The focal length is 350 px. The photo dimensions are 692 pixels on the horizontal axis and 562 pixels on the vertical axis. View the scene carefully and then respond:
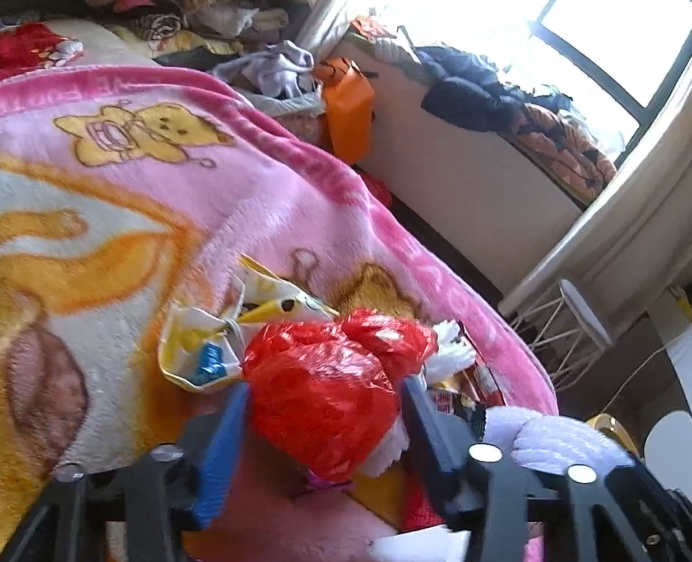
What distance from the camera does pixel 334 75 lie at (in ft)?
4.141

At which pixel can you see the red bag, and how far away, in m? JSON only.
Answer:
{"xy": [327, 391], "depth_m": 0.109}

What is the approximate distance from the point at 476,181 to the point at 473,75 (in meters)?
0.493

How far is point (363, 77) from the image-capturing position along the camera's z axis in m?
1.246

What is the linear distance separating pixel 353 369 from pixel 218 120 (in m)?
0.433

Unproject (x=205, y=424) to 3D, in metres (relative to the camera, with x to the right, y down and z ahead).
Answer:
(-0.038, 0.039, 0.082)

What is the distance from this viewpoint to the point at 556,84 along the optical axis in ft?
5.054

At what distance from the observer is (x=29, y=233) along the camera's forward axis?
16.3cm

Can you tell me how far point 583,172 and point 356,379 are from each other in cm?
148.8

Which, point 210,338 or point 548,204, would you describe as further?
point 548,204

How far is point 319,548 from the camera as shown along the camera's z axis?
0.416ft

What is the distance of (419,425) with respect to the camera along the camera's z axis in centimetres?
8.9

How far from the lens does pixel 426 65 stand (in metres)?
1.337

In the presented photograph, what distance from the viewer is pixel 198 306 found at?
0.586ft

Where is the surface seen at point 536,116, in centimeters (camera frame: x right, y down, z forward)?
(80.7, -70.1, 117.1)

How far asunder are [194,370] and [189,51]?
1.505 metres

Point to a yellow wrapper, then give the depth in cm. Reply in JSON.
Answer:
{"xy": [209, 341], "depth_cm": 15.0}

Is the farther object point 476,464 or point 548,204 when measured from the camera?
point 548,204

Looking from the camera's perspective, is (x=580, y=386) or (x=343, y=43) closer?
(x=580, y=386)
